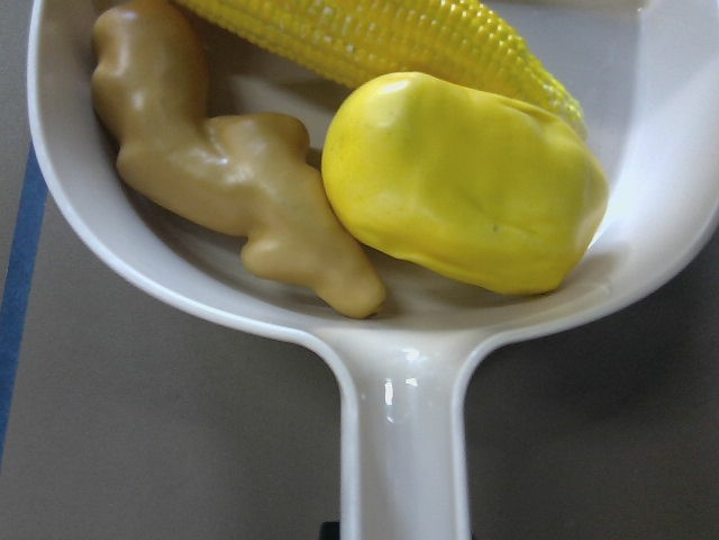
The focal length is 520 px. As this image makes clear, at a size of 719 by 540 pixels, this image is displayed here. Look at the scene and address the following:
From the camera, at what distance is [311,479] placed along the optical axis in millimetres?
197

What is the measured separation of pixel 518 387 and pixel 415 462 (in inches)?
3.75

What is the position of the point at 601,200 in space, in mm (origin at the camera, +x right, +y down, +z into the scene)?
(74, -22, 161)

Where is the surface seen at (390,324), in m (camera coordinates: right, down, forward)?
(0.009, 0.016, 0.163)

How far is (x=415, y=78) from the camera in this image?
0.15m

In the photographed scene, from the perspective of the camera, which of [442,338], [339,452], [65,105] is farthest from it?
[339,452]

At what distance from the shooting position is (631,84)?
0.21 m

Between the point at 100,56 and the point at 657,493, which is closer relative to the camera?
the point at 100,56

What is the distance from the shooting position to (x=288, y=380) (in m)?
0.20

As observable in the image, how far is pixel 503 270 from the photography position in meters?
0.15

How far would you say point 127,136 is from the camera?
0.534 feet

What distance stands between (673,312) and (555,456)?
0.244 feet

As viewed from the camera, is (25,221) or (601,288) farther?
(25,221)

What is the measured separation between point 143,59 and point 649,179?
17.6 centimetres

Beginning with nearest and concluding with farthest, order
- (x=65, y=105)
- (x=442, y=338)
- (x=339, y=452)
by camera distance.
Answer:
1. (x=442, y=338)
2. (x=65, y=105)
3. (x=339, y=452)

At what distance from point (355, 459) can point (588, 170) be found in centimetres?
10.7

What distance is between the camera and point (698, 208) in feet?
0.52

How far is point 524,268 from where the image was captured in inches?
6.09

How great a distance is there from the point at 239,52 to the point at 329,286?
0.333ft

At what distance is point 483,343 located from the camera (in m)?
0.13

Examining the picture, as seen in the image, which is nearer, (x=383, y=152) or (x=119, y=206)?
(x=383, y=152)

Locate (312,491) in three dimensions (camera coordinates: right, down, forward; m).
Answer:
(-0.018, 0.082, 0.196)

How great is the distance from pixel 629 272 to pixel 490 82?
0.241 ft
